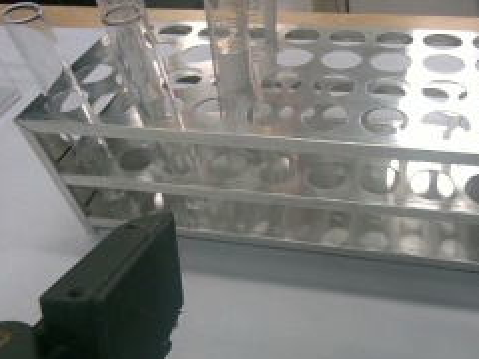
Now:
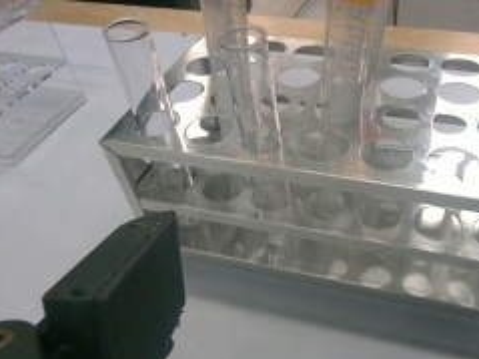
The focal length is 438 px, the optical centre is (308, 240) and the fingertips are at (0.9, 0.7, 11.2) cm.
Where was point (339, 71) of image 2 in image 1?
[226, 44]
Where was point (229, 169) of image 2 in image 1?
[139, 137]
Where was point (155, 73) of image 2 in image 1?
[59, 55]
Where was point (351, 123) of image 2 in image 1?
[243, 89]
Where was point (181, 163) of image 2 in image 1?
[98, 137]
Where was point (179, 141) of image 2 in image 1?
[89, 115]
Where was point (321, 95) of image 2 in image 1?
[216, 67]
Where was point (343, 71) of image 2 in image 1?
[230, 44]
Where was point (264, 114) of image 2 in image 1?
[156, 82]
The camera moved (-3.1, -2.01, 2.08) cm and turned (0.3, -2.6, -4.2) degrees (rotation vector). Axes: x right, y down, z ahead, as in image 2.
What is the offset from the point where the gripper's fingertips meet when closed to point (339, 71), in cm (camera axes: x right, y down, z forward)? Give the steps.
In image 1: (226, 44)
Lens distortion: small
Without the rotation = (226, 44) rotated by (-0.3, 2.6, 4.2) degrees = (261, 43)
Parallax in x = 261 - 339 = -78 px
Pixels from centre = 261 - 308 = -47 px
Depth = (focal length * move right - pixels from centre * move ahead) / parallax = (438 * (-3.1) - (-47) * 2.08) / (-78) = (-1357.8 - (-97.76)) / (-78) = -1260.04 / (-78) = 16.2 cm
Right of the camera = (x - centre x) * depth / focal length = (339 - 308) * 16.2 / 438 = 1.1 cm
Down from the camera = (y - centre y) * depth / focal length = (71 - 240) * 16.2 / 438 = -6.3 cm
From the fingertips = (right, down, depth) - fingertips = (1.1, -6.3, 16.2) - (0.9, 0.7, 11.2) = (0.2, -7.0, 5.0) cm
Is that point where the fingertips would close? no
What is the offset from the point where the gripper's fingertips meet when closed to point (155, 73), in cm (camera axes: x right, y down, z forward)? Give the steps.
In image 1: (59, 55)
Lens distortion: small
Without the rotation = (59, 55) rotated by (-0.3, 2.6, 4.2) degrees = (99, 45)
Parallax in x = 99 - 155 = -56 px
Pixels from centre = 99 - 308 = -209 px
Depth = (focal length * move right - pixels from centre * move ahead) / parallax = (438 * (-3.1) - (-209) * 2.08) / (-56) = (-1357.8 - (-434.72)) / (-56) = -923.08 / (-56) = 16.5 cm
Right of the camera = (x - centre x) * depth / focal length = (155 - 308) * 16.5 / 438 = -5.8 cm
Down from the camera = (y - centre y) * depth / focal length = (73 - 240) * 16.5 / 438 = -6.3 cm
From the fingertips = (right, down, depth) - fingertips = (-5.8, -6.3, 16.5) - (0.9, 0.7, 11.2) = (-6.7, -7.0, 5.3) cm
Is that point where the fingertips would close? no
